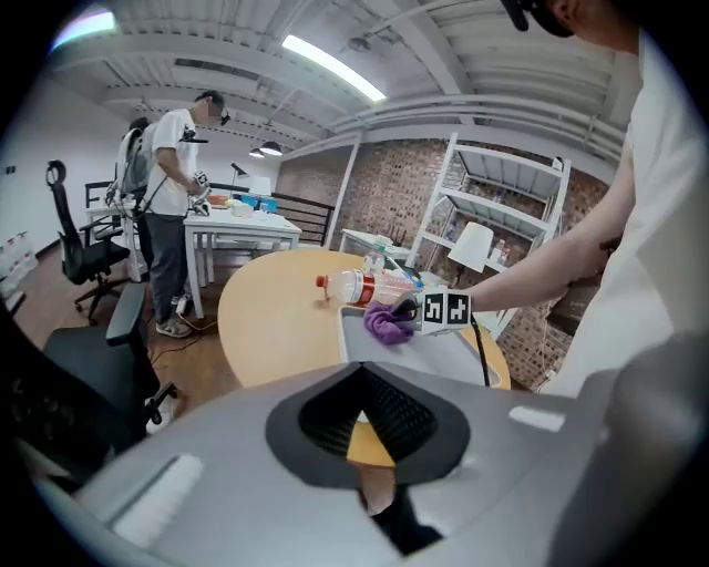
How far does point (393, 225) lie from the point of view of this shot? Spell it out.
two hundred twenty-four centimetres
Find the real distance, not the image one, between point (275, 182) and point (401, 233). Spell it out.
four hundred ninety-five centimetres
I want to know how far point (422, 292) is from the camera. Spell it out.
thirty-one centimetres
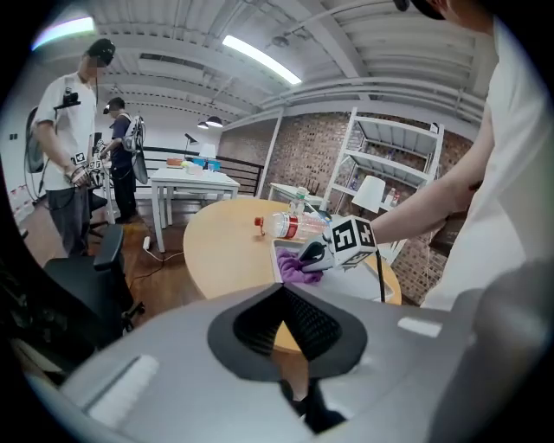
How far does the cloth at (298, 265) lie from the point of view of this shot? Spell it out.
thirty-two centimetres
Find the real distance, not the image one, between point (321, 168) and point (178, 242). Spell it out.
two hundred thirty-four centimetres
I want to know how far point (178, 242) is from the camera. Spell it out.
one hundred twenty-six centimetres
